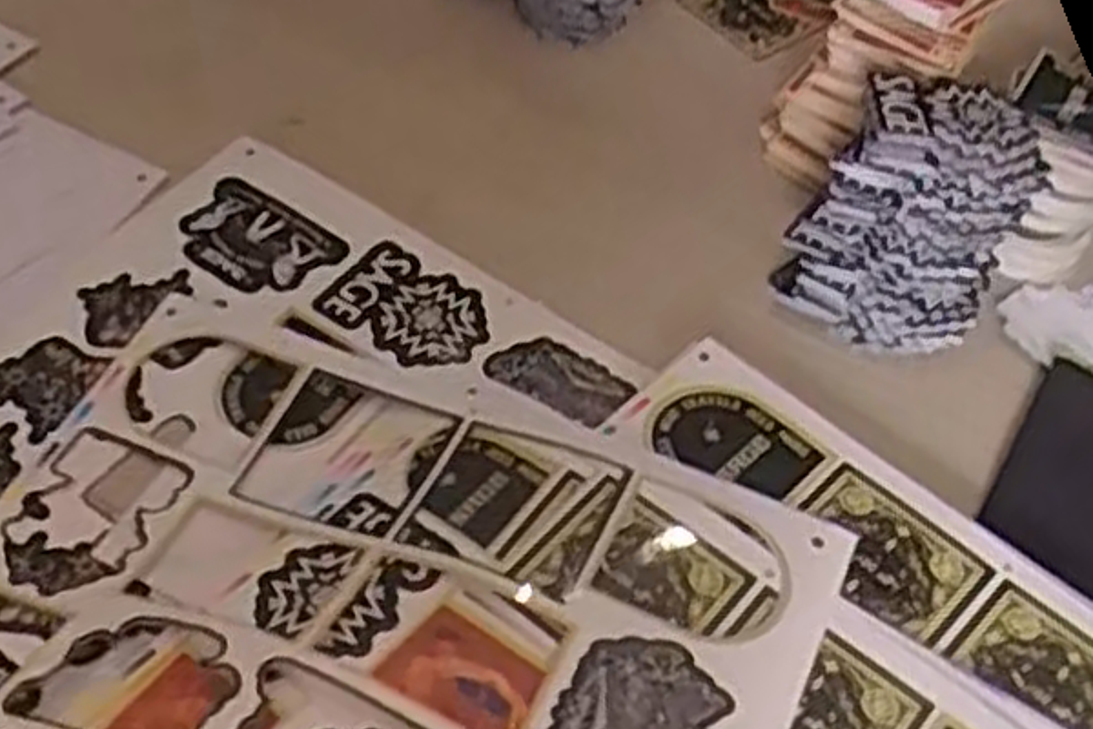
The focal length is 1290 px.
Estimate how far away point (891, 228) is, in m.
0.544
